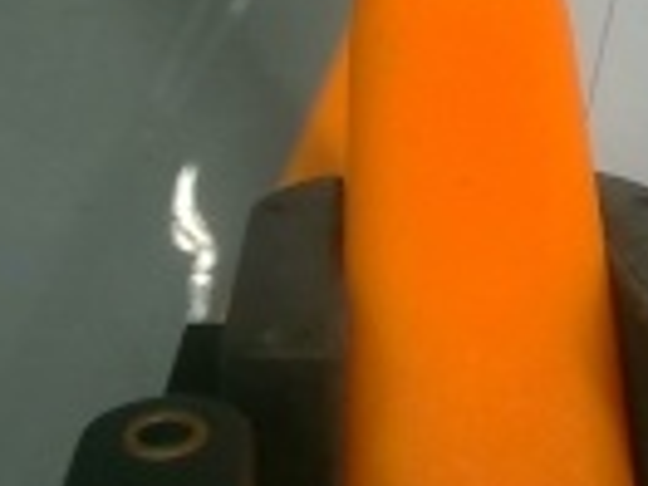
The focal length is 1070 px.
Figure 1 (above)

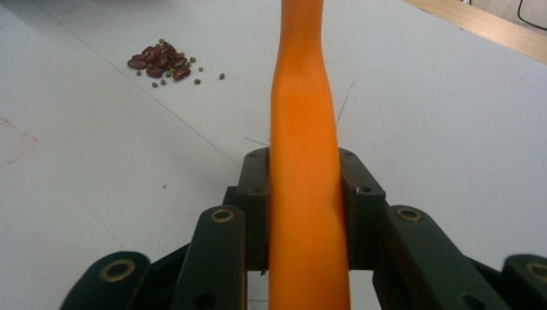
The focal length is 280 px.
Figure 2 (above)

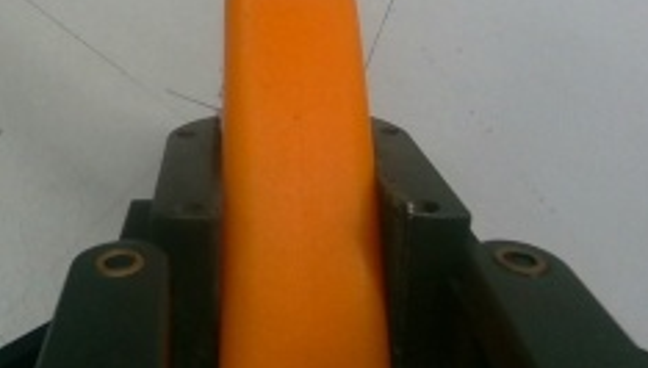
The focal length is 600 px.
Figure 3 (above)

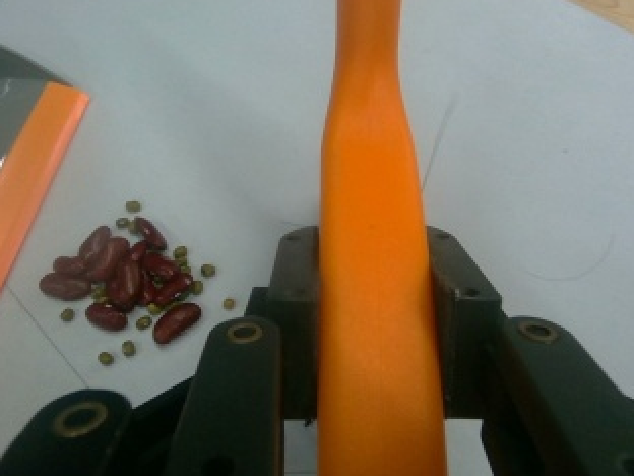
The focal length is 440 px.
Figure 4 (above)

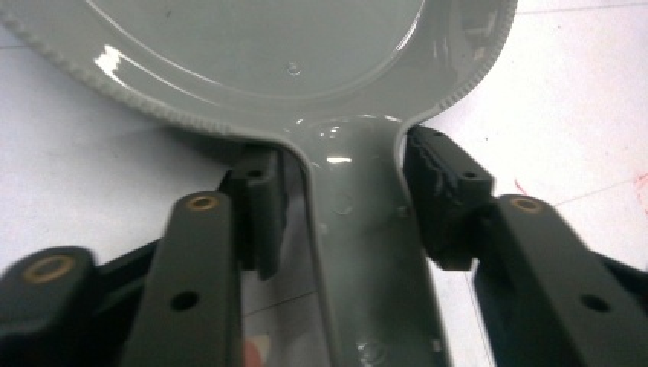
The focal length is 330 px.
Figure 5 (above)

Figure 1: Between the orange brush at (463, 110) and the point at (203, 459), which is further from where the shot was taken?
orange brush at (463, 110)
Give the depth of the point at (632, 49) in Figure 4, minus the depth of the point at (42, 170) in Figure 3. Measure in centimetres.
3.6
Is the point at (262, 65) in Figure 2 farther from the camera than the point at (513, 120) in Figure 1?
yes
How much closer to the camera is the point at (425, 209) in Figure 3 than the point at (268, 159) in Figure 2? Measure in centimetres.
2.2
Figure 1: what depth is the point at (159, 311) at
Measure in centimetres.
16.2
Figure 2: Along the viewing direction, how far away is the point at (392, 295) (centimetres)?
6.7
